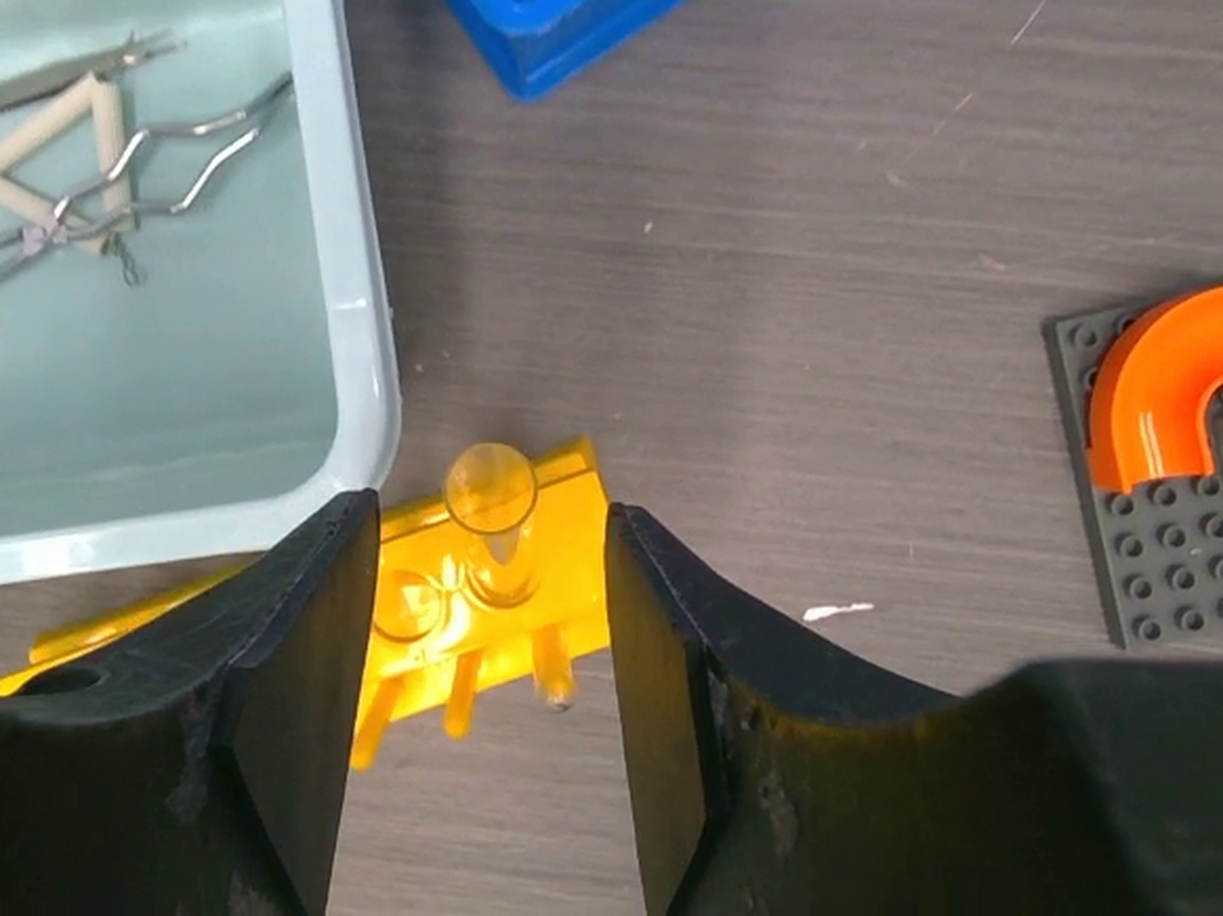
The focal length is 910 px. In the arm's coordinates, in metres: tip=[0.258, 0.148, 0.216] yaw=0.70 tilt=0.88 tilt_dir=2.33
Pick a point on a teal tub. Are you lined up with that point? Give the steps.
Teal tub: pixel (154, 417)
Spot straight below the gripper: (519, 471)
Offset right in the image ≈ -0.147 m
Offset up in the image ≈ 0.015 m
Image right, in the arm's axes = (cos(yaw), sin(yaw)) = (cos(0.70), sin(0.70)) = (0.765, 0.644)
Image up, in the arm's axes = (-sin(yaw), cos(yaw)) = (-0.644, 0.765)
Move = offset right × image right + offset up × image up = -0.147 × (0.765, 0.644) + 0.015 × (-0.644, 0.765) = (-0.122, -0.083) m
New position = tip + move = (0.258, 0.148) + (-0.122, -0.083) = (0.136, 0.065) m
Length of the move = √((-0.122)² + (-0.083)²) = 0.148 m
Lined up (within 0.02 m)? 0.148 ≥ 0.02, so no
